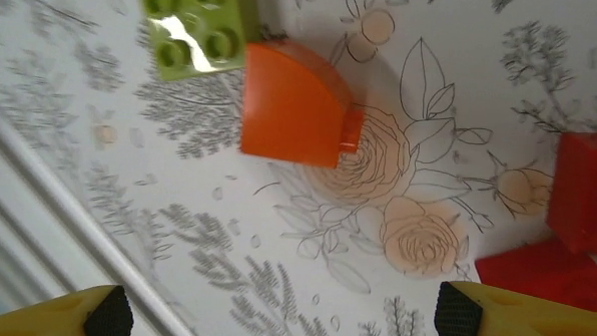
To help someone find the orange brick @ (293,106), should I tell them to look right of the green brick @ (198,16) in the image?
yes
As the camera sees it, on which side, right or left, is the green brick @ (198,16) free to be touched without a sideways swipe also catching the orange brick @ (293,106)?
left
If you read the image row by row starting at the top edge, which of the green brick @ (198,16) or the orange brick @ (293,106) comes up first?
the green brick
